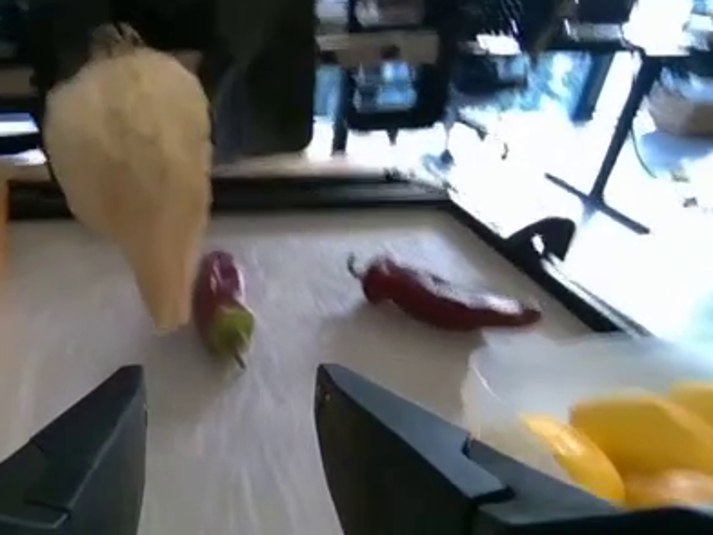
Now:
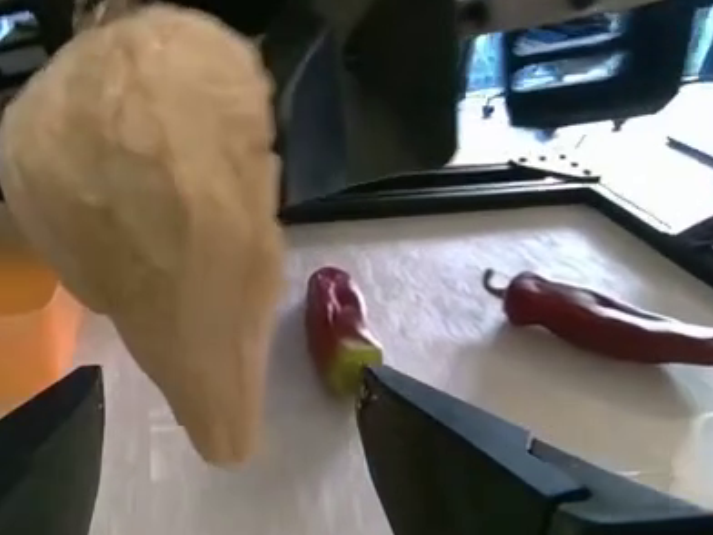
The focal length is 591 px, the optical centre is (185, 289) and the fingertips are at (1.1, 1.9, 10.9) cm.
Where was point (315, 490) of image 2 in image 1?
[190, 426]
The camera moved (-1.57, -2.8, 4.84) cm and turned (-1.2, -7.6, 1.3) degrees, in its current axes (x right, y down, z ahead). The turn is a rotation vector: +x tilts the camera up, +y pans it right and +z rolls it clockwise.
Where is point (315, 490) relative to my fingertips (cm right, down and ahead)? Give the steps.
Match in image 1: (190, 426)
Lens distortion: small
Corrected for the turn = (190, 426) rotated by (1.2, 7.6, -1.3) degrees = (272, 413)
Parallax in y = 413 - 490 = -77 px
Pixels from centre = 413 - 289 = 124 px
Depth = (focal length * move down - pixels from centre * move ahead) / parallax = (591 * (-2.8) - 124 * 4.84) / (-77) = (-1654.8 - 600.16) / (-77) = -2254.96 / (-77) = 29.3 cm
Right of the camera = (x - centre x) * depth / focal length = (315 - 185) * 29.3 / 591 = 6.4 cm
Down from the camera = (y - centre y) * depth / focal length = (490 - 289) * 29.3 / 591 = 10.0 cm
Offset = (right, down, depth) - fingertips = (6.4, 10.0, 29.3) - (1.1, 1.9, 10.9) = (5.3, 8.1, 18.4) cm
Is that point where the fingertips would close? no
